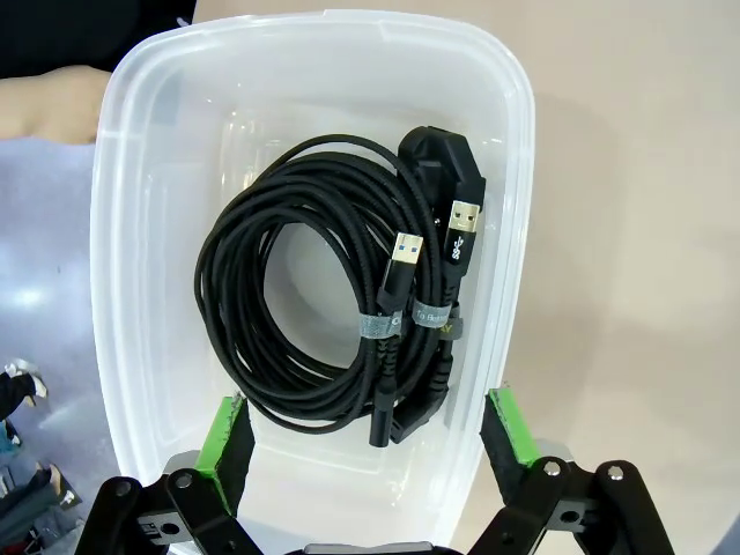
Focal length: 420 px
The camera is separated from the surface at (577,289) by 26 cm.
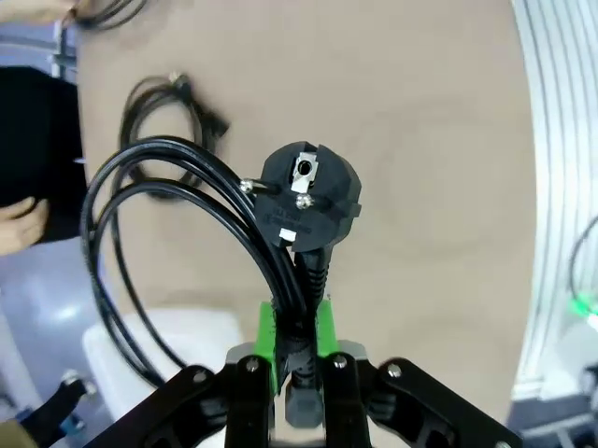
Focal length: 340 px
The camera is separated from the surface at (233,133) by 38 cm.
